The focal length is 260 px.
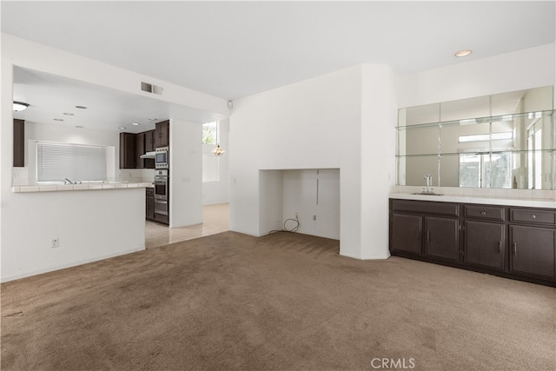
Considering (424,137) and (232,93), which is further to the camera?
(232,93)

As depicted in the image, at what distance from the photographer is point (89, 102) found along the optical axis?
4.66 meters

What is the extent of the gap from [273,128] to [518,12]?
349cm

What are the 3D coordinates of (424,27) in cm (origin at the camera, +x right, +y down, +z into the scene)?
(159, -172, 286)

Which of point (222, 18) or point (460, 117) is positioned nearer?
point (222, 18)

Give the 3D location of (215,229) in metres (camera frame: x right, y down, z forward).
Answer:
(-1.42, 1.00, 5.93)

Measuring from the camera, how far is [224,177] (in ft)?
37.3

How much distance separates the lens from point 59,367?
167 centimetres

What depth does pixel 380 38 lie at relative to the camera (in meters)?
3.12

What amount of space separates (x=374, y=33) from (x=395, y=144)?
1.85 m

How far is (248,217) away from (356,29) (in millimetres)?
3796

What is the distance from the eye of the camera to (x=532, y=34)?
2.99 m

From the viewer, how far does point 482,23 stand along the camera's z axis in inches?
110

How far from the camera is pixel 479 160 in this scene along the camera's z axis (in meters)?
3.75

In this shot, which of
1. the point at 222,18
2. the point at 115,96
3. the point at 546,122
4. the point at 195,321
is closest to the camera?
the point at 195,321

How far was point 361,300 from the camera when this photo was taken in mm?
2582

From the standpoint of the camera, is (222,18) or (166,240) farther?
(166,240)

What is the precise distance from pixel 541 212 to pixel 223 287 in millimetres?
3571

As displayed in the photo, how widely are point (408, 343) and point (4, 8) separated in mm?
4632

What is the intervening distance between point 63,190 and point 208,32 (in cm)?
274

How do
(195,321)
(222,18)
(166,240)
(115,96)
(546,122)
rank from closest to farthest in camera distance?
(195,321) → (222,18) → (546,122) → (115,96) → (166,240)

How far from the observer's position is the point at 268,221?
5.55 metres

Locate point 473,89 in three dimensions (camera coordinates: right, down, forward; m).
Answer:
(2.74, -1.34, 3.70)
